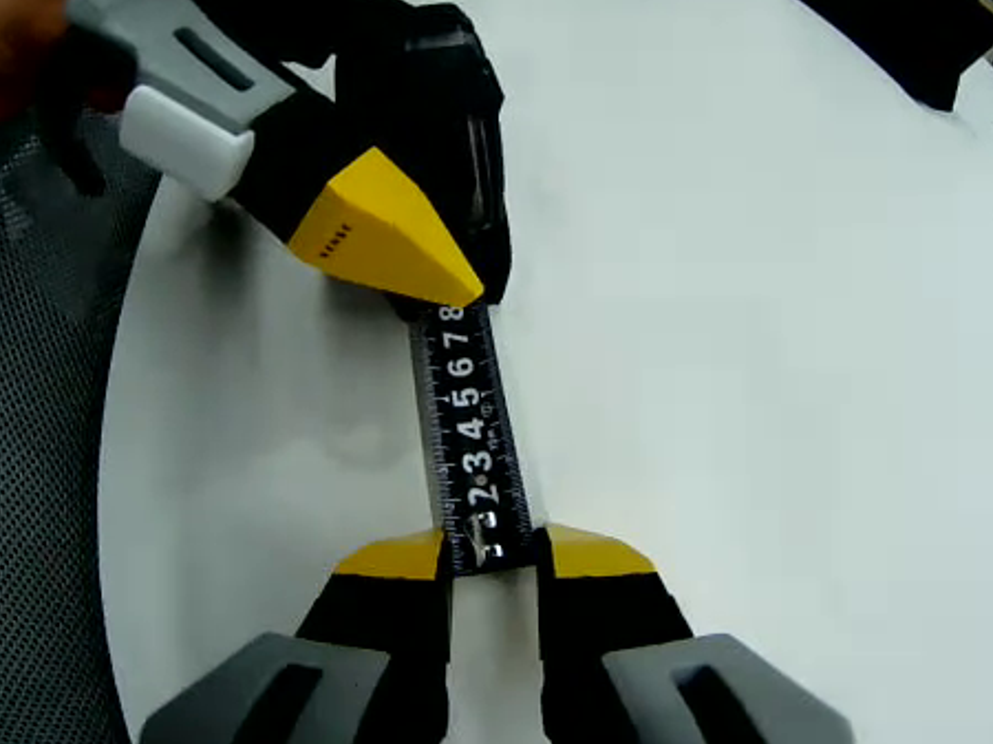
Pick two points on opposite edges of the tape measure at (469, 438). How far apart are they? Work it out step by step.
Actual size ≈ 2.4 cm
Edges: (426, 447), (510, 430)
Apparent size = √((510 - 426)² + (447 - 430)²) = 86 px
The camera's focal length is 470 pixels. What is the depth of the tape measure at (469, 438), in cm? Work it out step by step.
Depth = focal length × actual size / apparent size = 470 × 2.4 / 86 = 13.1 cm
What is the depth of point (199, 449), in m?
0.140
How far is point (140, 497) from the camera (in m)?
0.131
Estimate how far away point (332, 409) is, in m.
0.146
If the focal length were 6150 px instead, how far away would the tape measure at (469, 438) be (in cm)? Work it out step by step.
Depth = focal length × actual size / apparent size = 6150 × 2.4 / 86 = 171.6 cm
